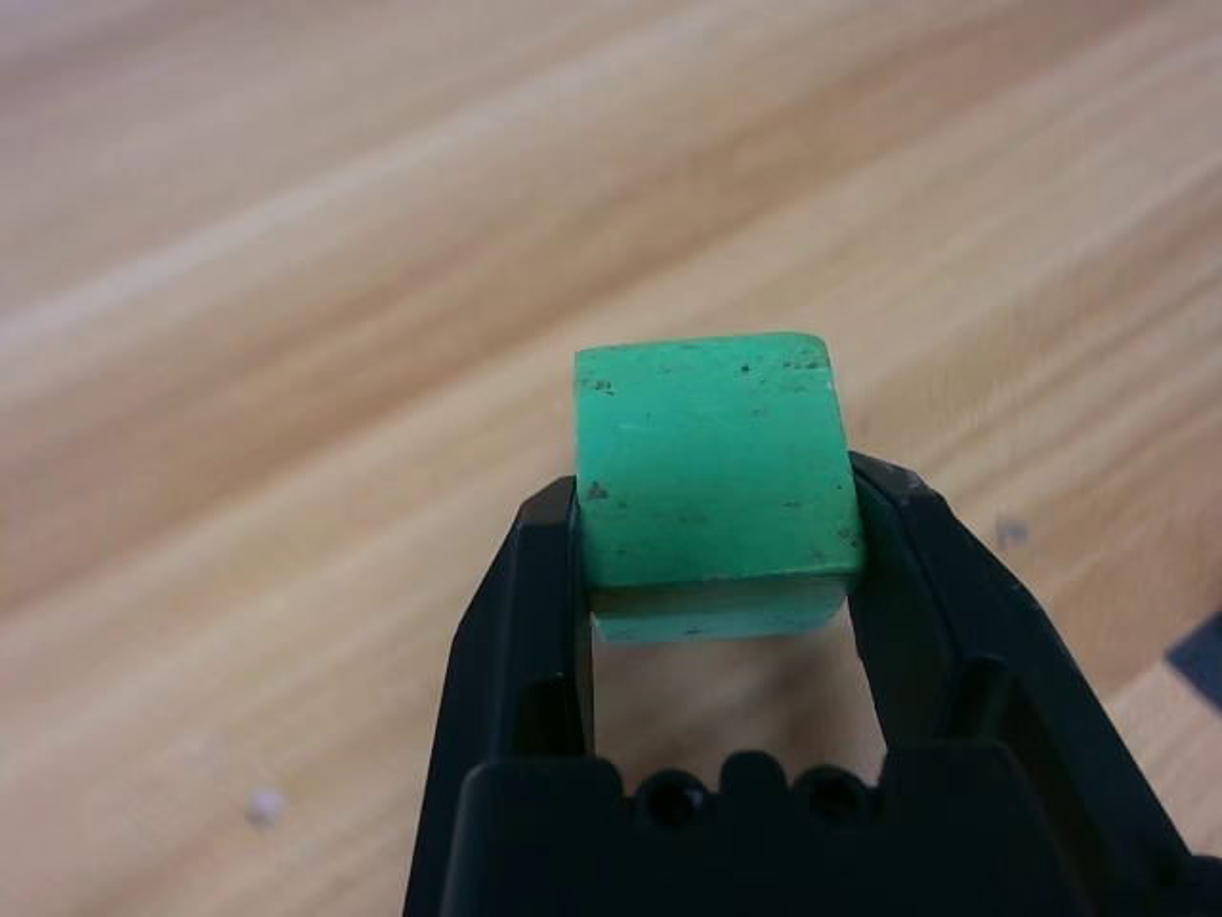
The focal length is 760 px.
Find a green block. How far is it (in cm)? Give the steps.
Position in the image: (715, 476)
Opposite edges: (579, 498), (851, 477)
Span in pixels = √((851 − 579)² + (498 − 477)²) = 273 px
True span ≈ 3.8 cm
Distance from the camera = focal length × true span ÷ span in pixels = 760 × 3.8 ÷ 273 = 10.6 cm
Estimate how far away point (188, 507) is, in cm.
18.0
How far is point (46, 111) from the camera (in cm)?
25.4
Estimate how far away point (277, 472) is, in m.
0.182
